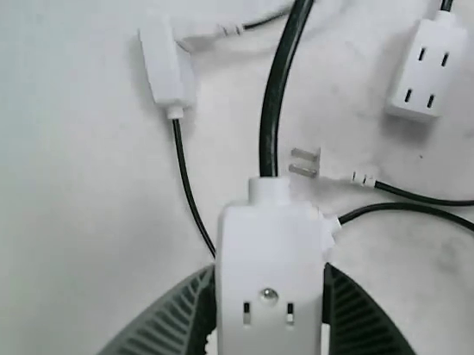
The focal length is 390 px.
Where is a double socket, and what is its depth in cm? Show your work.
Position in the image: (427, 65)
Edge pixels: (404, 57), (453, 76)
Apparent size = √((453 − 404)² + (76 − 57)²) = 53 px
Physical size ≈ 2.7 cm
Distance = focal length × physical size ÷ apparent size = 390 × 2.7 ÷ 53 = 19.9 cm
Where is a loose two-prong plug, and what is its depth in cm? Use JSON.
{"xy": [304, 165], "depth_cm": 24.3}
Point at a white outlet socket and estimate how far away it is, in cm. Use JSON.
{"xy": [267, 302], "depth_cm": 11.2}
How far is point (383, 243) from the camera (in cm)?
24.2
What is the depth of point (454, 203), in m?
0.228
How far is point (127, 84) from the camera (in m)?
0.254
